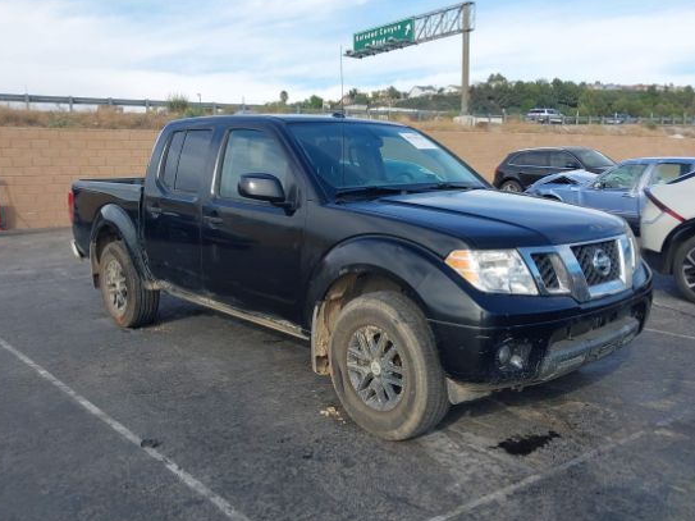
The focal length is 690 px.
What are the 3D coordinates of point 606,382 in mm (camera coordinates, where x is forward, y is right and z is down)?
(4777, 1803, 848)

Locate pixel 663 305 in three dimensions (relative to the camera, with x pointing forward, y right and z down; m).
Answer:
(7.11, 3.28, 0.46)

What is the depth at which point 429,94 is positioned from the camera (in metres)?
43.6

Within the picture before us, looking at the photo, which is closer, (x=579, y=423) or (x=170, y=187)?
(x=579, y=423)

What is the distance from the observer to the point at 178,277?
5.47 m

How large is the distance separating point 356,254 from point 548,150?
48.9ft

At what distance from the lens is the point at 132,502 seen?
3.25 meters

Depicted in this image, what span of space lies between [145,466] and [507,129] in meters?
31.4

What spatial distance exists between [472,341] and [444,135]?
67.7 ft

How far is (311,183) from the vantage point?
435cm

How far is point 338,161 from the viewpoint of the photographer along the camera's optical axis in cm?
462

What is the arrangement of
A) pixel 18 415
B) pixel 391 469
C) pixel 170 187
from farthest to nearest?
pixel 170 187, pixel 18 415, pixel 391 469

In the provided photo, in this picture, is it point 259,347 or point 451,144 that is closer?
point 259,347

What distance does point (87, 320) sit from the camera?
6.80 meters

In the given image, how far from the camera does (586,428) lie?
13.2ft

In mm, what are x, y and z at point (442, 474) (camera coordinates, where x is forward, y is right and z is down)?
(3485, 481, 1086)

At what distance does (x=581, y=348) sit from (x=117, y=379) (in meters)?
3.24

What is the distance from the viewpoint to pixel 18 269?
9.91 meters

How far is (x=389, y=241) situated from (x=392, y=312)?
1.32ft

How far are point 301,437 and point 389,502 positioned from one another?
0.89 metres

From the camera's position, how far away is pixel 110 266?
6.43 metres

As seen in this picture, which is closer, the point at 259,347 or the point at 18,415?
the point at 18,415

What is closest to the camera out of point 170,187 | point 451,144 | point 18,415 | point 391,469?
point 391,469
